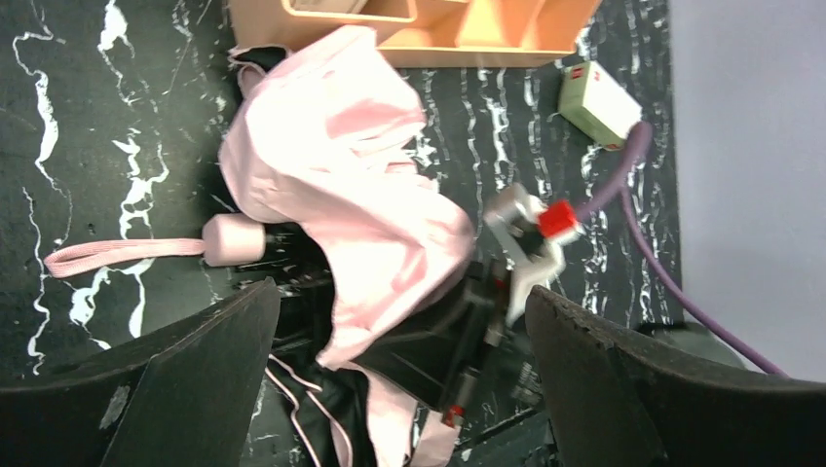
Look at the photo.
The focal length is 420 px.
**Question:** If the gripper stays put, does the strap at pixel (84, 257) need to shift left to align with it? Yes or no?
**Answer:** No

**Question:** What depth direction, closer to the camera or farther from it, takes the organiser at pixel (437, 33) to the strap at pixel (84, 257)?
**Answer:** Closer

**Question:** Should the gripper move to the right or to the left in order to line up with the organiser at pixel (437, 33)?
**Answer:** Right

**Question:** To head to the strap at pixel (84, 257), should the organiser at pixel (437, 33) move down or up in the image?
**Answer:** Down

